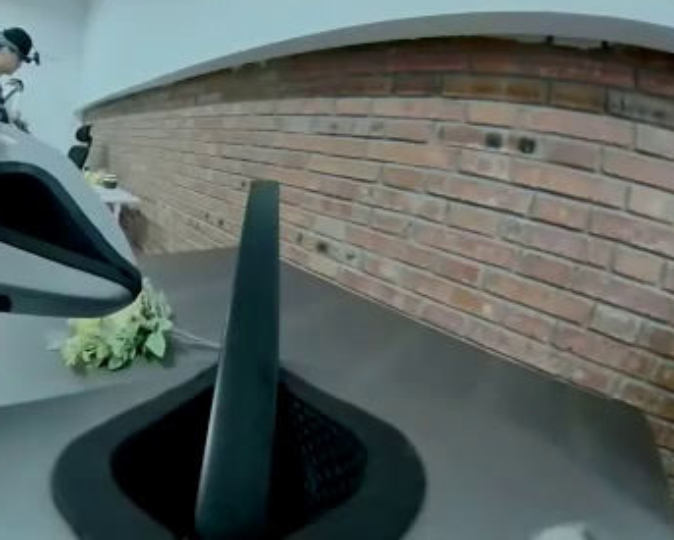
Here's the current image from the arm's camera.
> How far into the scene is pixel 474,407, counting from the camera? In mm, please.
483 mm
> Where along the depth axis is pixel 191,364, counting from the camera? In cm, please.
40.5 cm
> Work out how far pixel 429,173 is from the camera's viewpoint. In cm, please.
68.8 cm
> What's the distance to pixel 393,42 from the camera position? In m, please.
0.647 m
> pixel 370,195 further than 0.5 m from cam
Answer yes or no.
yes
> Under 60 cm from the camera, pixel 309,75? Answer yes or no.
no
